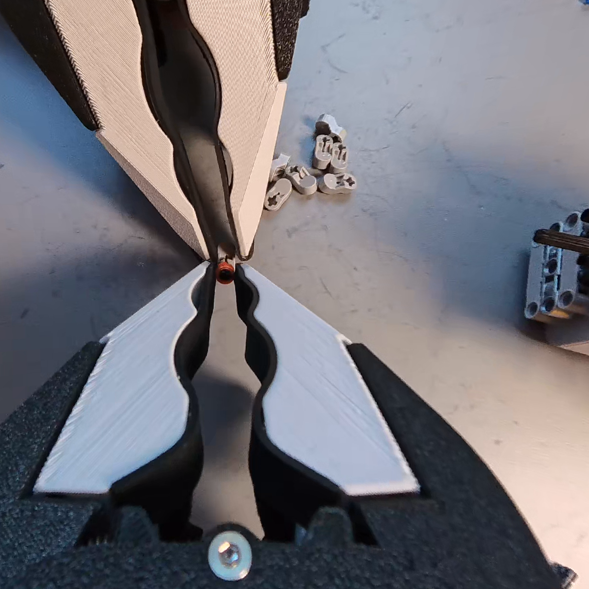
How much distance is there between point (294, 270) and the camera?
0.17 m

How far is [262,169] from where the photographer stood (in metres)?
0.14

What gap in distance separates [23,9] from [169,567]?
0.14 metres

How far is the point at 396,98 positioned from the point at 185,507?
8.18 inches

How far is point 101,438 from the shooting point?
0.07 m

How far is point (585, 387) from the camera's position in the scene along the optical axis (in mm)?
179

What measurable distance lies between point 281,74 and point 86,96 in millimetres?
63

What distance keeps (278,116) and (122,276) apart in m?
0.09

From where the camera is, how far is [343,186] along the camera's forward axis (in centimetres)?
18.0

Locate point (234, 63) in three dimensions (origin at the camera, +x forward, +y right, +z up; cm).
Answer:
(12.1, -2.1, 7.2)

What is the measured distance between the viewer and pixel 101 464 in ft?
0.20

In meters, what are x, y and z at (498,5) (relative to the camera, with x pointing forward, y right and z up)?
(0.231, 0.102, 0.151)

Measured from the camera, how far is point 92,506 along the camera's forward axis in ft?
0.18

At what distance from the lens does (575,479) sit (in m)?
0.17

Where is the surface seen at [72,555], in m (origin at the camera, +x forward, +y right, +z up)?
(0.046, -0.030, -0.035)

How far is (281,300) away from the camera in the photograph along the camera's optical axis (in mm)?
114
